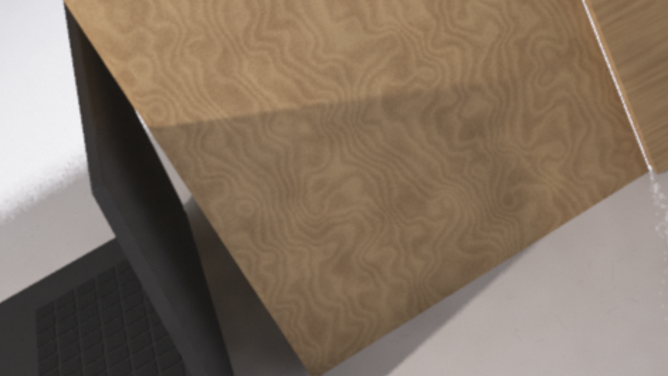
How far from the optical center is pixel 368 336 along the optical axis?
788mm

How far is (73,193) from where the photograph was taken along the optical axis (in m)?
1.166

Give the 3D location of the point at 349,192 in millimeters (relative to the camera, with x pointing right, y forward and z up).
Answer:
(10, 736, -3)

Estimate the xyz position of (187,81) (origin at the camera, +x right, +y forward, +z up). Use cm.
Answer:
(-8.3, 67.4, 6.0)

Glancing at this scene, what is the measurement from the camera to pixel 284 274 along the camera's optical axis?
0.748 m

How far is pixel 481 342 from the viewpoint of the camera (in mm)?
744

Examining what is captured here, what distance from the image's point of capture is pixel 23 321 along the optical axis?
0.994 m

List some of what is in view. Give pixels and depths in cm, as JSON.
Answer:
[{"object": "laptop", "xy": [97, 344], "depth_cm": 91.8}]

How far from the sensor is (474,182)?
0.760 meters

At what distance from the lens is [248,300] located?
35.19 inches

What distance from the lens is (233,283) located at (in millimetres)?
921
